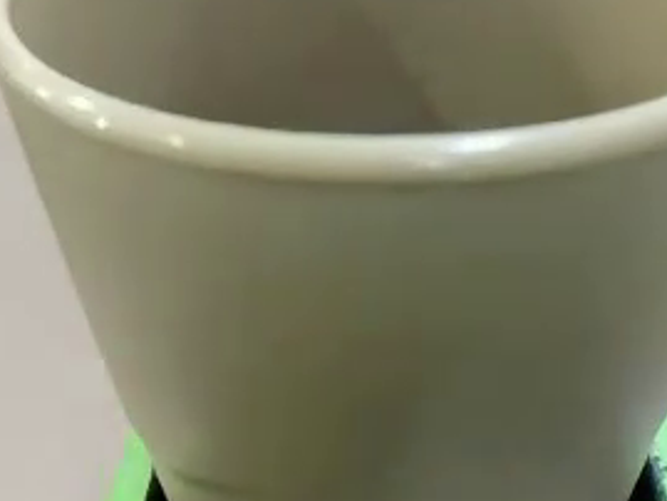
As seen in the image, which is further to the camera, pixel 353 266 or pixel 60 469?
pixel 60 469

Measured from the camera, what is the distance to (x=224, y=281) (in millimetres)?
64

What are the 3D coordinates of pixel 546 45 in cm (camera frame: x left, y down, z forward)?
(-2.8, -2.7, 11.4)

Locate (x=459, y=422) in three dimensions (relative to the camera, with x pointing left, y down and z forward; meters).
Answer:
(-0.010, 0.014, 0.072)

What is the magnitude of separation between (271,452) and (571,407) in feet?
0.086

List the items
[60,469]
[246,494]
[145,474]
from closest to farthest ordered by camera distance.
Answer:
[246,494] < [145,474] < [60,469]

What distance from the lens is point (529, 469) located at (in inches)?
3.10

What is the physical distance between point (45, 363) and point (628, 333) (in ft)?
0.798

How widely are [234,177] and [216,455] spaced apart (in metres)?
0.035

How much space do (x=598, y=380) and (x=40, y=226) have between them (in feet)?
0.971

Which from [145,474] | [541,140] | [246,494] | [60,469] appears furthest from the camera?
[60,469]

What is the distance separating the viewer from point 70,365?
0.280 metres

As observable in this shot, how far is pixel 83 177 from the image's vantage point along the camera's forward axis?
2.54 inches

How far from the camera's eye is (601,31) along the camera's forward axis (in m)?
0.108

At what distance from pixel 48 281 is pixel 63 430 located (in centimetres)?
7.2

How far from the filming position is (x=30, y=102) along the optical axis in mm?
64

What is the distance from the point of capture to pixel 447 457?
0.075 m

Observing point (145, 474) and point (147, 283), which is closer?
point (147, 283)

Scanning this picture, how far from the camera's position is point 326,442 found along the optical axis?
7.5 cm

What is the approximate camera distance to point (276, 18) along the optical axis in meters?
0.114

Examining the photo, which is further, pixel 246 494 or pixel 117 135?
pixel 246 494

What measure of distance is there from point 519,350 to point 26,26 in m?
0.054

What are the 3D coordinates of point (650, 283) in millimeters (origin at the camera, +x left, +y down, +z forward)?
(-25, 3, 67)
